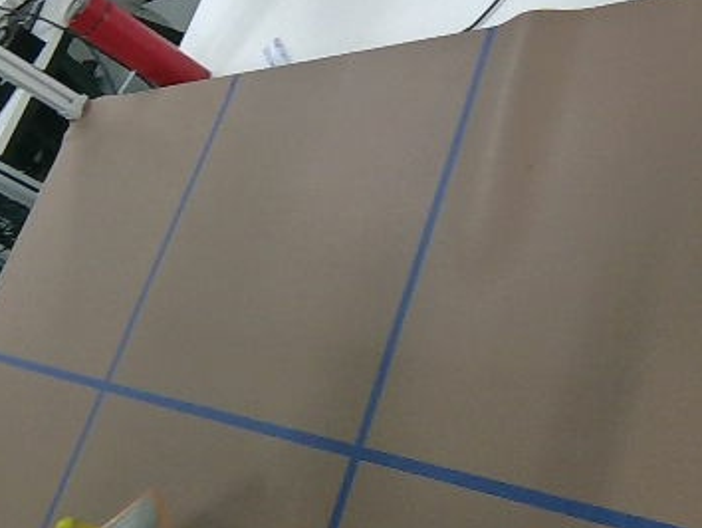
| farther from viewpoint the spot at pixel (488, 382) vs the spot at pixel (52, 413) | the spot at pixel (52, 413) |
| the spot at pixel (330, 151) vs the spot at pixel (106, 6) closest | the spot at pixel (330, 151) |
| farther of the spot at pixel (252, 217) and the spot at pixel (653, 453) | the spot at pixel (252, 217) |
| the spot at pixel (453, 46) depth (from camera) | 0.86 meters |
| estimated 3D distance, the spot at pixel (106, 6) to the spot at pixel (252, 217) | 0.50 meters |
